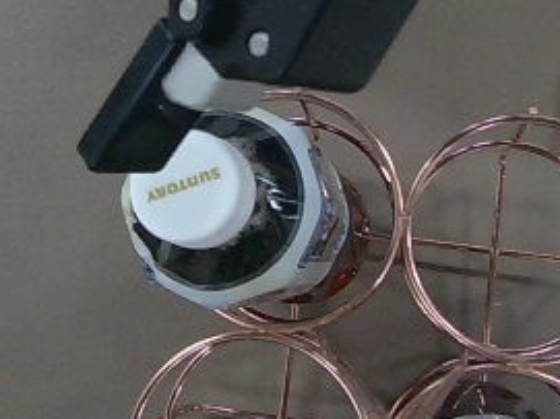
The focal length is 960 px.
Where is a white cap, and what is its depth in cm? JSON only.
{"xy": [193, 203], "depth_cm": 30.5}
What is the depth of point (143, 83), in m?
0.20
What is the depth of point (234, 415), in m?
0.45
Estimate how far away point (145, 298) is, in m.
0.47
